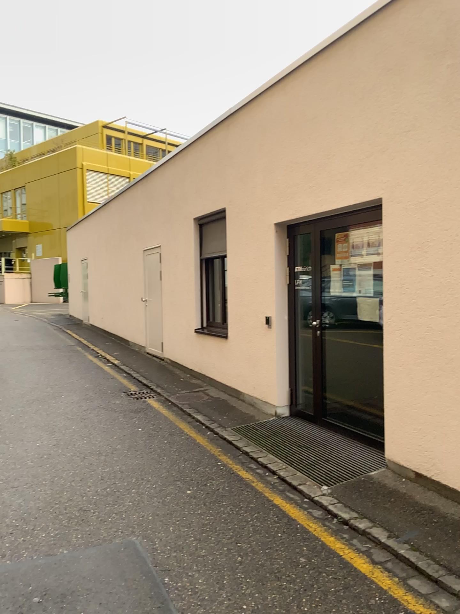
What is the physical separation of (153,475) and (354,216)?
114 inches

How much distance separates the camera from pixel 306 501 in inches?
144

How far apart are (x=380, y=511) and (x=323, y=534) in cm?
50

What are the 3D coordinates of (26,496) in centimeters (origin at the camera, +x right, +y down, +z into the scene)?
(-144, 139, 360)

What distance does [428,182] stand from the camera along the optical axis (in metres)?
3.69

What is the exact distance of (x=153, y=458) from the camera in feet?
14.8

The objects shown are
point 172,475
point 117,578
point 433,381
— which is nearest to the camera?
point 117,578

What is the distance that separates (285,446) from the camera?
4.75 meters

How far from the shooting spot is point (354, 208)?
15.1 feet

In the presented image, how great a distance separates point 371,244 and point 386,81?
4.40ft

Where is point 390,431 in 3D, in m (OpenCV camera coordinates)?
(1.28, 1.04, 4.03)

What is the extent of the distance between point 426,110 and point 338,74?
1.21m

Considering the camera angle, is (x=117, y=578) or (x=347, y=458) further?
(x=347, y=458)

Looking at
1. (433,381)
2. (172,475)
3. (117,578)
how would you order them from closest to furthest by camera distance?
(117,578) < (433,381) < (172,475)

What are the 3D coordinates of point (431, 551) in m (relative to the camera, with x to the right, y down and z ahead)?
(1.18, 1.47, 2.97)

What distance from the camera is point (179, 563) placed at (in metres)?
2.87

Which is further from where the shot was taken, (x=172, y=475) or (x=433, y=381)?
(x=172, y=475)

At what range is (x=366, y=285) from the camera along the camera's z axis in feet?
15.2

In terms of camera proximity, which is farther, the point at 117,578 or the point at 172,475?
the point at 172,475

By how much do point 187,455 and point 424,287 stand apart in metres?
2.49

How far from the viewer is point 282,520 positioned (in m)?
3.38

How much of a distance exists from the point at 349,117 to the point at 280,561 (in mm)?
3559

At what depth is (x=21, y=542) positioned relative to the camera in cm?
301
